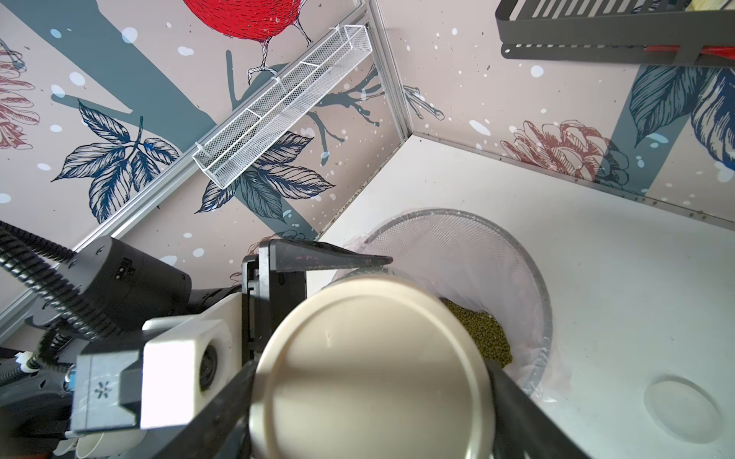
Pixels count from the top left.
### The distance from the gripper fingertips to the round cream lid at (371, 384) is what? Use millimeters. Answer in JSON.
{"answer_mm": 9}

